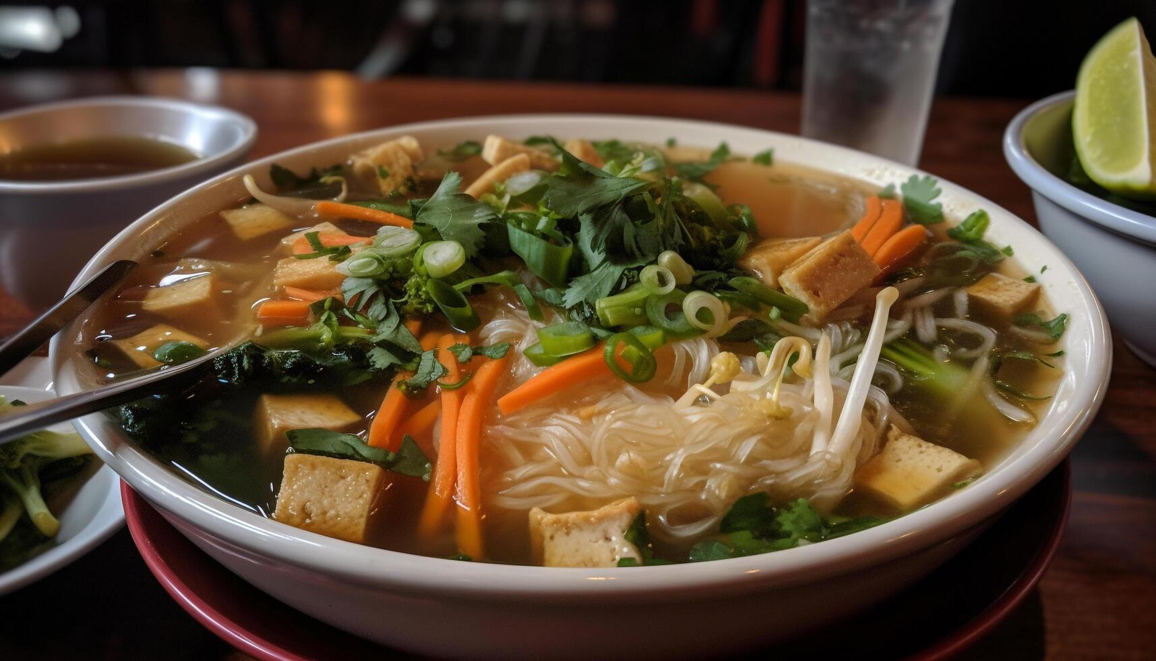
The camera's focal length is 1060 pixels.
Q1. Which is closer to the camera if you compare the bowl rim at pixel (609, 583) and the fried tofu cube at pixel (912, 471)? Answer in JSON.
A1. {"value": "bowl rim"}

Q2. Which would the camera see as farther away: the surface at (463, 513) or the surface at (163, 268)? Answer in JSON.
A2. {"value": "surface at (163, 268)"}

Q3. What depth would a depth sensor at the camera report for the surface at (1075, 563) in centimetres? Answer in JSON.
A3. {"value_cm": 30.2}

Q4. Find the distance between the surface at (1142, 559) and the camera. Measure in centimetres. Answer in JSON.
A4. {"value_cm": 30.2}

